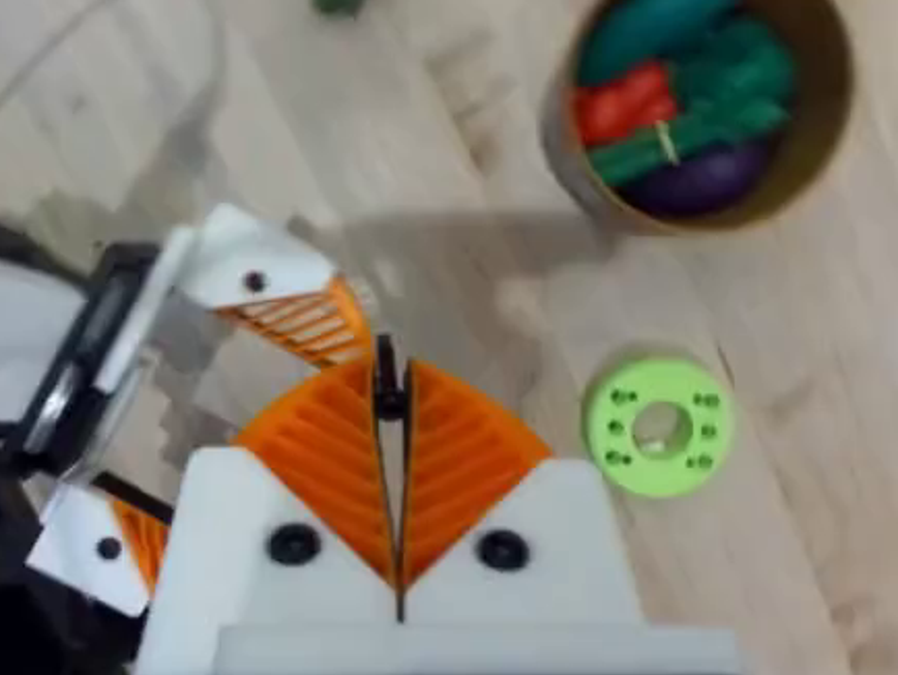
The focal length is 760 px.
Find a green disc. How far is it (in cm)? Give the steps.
Position in the image: (656, 419)
Opposite edges: (584, 427), (731, 427)
Span in the image = 731 − 584 = 147 px
True span ≈ 9.0 cm
Depth = focal length × true span / span in the image = 760 × 9.0 / 147 = 46.5 cm
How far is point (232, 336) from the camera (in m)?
0.48
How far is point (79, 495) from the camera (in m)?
0.31
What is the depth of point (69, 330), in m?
0.28
